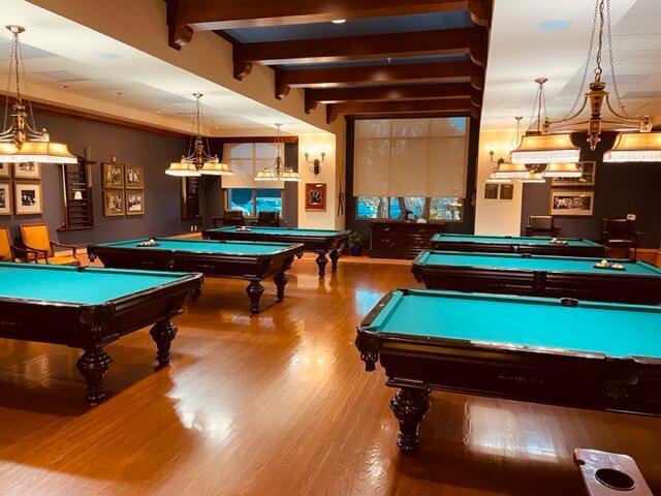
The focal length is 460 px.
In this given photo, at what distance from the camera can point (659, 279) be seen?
395 centimetres

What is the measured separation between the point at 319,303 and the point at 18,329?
3.76 m

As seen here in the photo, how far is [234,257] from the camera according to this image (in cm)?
553

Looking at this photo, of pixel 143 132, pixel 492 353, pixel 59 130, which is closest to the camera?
pixel 492 353

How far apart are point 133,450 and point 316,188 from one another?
857 centimetres

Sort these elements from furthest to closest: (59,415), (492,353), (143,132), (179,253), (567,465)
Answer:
1. (143,132)
2. (179,253)
3. (59,415)
4. (567,465)
5. (492,353)

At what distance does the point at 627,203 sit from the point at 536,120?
3.40 metres

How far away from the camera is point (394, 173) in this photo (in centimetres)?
1134

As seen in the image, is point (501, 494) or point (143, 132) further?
point (143, 132)

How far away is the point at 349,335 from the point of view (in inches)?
197

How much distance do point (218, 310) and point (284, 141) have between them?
6282mm

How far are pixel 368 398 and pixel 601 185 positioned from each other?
917 cm

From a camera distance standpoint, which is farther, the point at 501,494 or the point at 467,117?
the point at 467,117

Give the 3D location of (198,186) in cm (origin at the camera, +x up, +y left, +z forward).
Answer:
(159, 342, 1199)

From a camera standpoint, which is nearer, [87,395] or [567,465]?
[567,465]

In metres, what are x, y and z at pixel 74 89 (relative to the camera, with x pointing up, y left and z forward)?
(2.45, 3.95, 7.14)

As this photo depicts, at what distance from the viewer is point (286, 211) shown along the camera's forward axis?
38.8 feet

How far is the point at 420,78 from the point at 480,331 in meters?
5.12

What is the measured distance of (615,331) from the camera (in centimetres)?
255

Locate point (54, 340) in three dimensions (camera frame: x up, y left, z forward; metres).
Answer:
(-0.65, 1.93, 3.23)

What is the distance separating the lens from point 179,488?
2.37m

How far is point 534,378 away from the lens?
229 centimetres

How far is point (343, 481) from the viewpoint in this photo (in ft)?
8.07
